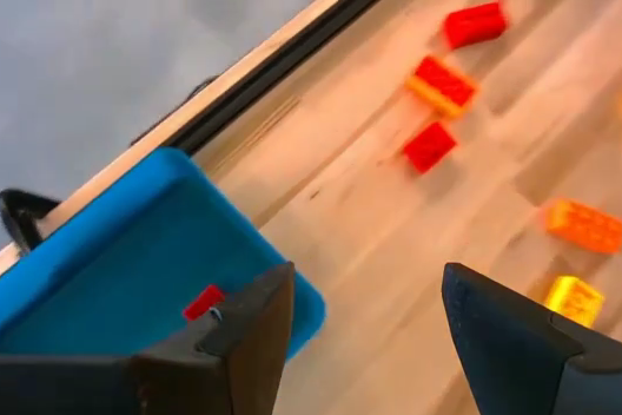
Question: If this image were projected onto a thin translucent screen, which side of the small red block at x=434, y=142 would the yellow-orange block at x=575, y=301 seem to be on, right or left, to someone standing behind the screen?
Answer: left

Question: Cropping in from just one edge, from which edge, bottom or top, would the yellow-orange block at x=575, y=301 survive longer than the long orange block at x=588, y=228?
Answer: top

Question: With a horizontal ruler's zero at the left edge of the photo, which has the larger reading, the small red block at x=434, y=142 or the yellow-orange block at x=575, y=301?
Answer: the yellow-orange block

